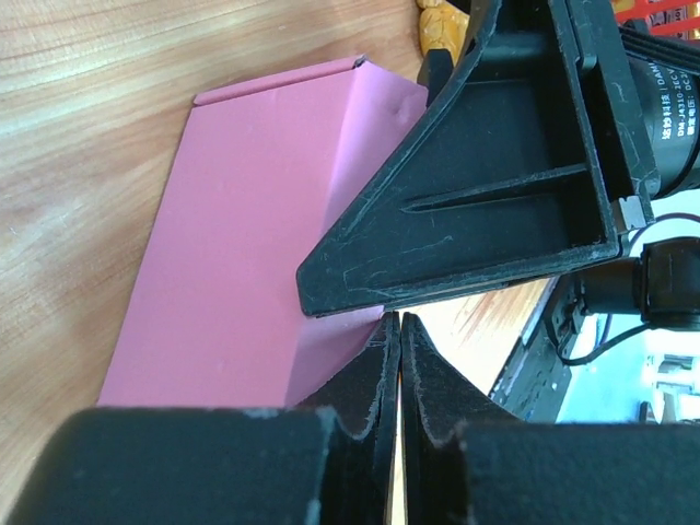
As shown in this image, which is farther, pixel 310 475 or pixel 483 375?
pixel 483 375

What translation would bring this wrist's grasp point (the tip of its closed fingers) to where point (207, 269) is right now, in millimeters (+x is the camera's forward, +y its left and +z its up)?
(3, 59, 17)

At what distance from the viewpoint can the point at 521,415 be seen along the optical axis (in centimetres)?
39.9

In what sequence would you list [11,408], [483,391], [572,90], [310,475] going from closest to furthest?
[310,475] < [572,90] < [11,408] < [483,391]

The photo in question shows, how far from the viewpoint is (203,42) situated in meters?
0.20

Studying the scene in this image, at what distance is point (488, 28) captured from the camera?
12.1 cm

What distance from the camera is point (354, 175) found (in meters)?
0.14

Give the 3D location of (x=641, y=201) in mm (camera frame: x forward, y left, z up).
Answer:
(121, -80, 17)

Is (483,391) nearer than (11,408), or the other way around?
(11,408)

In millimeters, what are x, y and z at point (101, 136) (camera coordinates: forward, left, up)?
(168, 83, 42)

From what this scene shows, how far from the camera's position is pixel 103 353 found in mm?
167

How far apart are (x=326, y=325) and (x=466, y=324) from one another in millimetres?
234

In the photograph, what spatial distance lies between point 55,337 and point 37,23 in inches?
3.82

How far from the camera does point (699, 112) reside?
0.465 ft

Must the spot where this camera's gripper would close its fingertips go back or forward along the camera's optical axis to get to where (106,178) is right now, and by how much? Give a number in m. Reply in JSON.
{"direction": "forward", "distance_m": 0.021}

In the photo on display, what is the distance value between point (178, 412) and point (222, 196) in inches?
5.14

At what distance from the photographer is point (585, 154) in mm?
115

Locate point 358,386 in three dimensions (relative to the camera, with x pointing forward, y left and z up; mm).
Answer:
(88, -2, -23)

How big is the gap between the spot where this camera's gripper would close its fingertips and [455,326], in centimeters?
19.2

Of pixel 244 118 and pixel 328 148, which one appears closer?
pixel 328 148

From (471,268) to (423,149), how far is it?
0.113ft

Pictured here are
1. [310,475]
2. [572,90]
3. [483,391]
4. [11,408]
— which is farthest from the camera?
[483,391]

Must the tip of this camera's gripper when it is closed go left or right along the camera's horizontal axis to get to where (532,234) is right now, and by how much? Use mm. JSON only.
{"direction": "right", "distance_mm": 34}

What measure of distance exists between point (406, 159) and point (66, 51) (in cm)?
11.9

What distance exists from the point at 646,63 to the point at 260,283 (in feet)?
0.46

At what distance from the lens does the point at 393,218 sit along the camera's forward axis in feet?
0.40

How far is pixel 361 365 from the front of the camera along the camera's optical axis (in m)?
0.10
